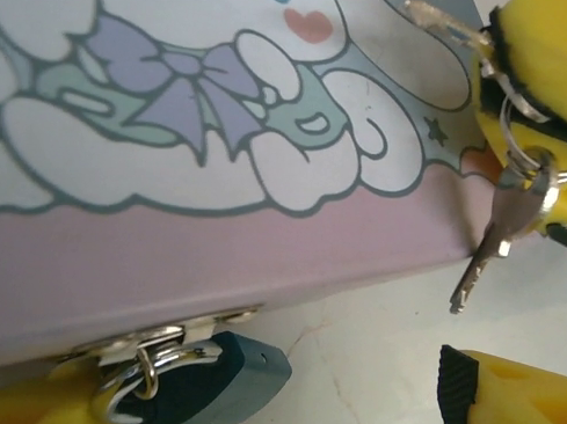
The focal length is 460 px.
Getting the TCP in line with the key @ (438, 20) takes 0.020 m to the right and 0.068 m up.
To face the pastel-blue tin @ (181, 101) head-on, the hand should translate 0.013 m to the left and 0.060 m up.
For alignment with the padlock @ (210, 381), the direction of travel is left.
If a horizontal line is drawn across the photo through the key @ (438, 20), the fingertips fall below it.
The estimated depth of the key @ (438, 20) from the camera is 0.064 m.
